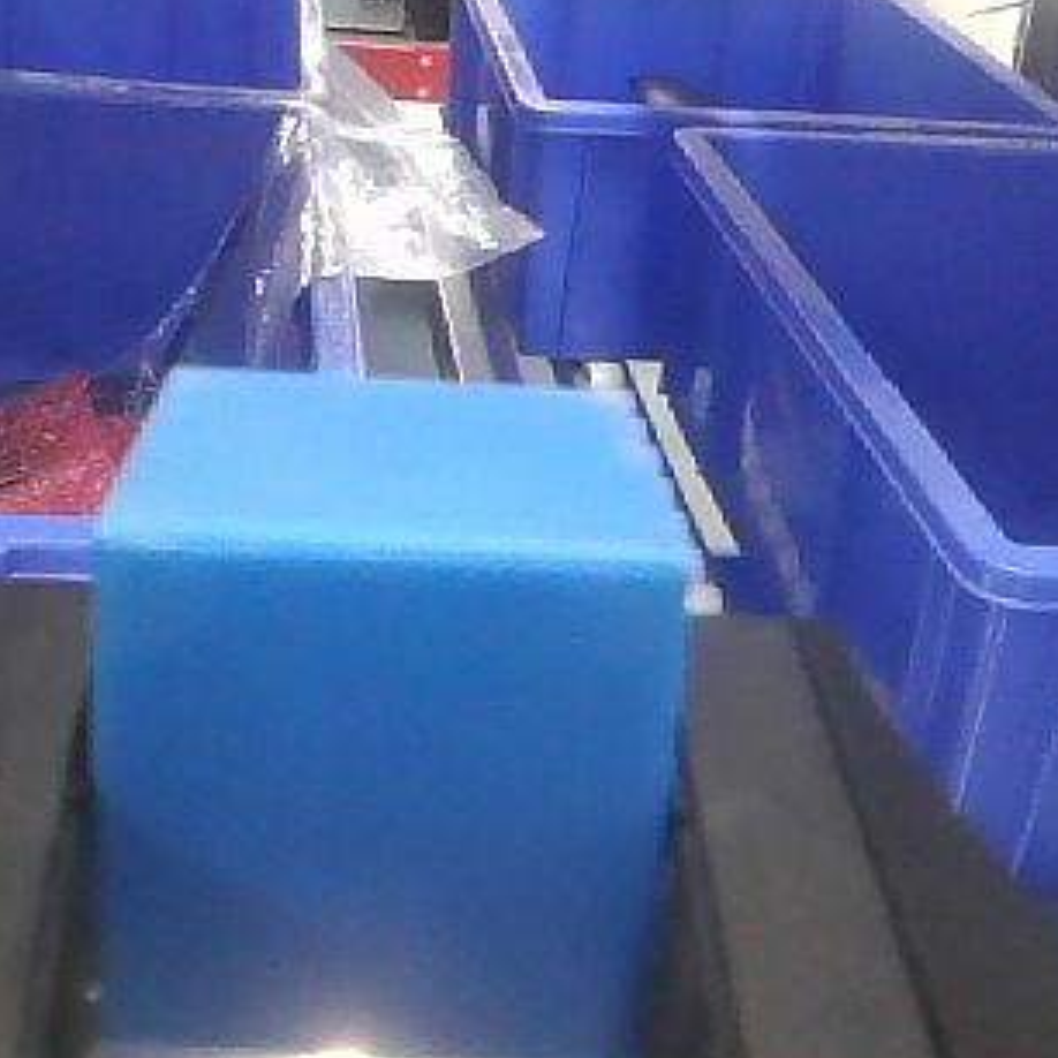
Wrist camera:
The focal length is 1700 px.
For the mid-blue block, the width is 33 millimetres.
